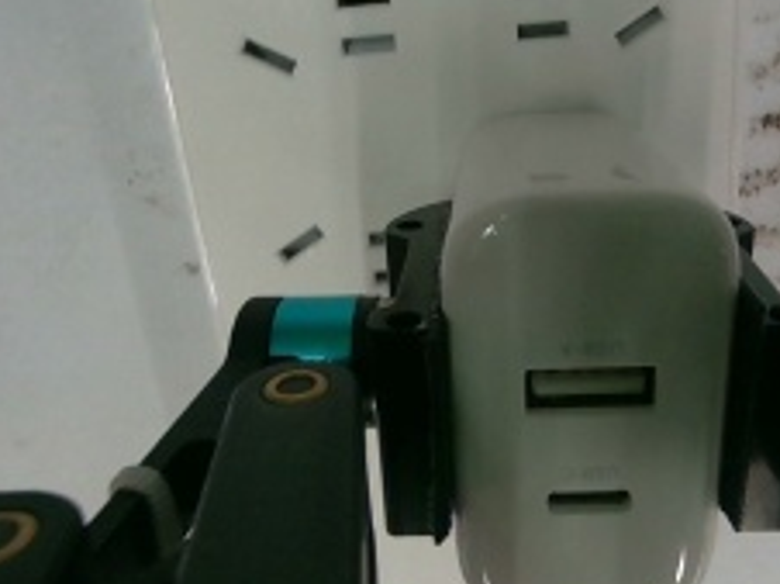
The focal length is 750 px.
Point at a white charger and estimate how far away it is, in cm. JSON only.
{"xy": [588, 271], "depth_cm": 7.5}
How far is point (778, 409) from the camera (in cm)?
7.9
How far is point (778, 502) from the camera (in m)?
0.083
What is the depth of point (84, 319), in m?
0.148
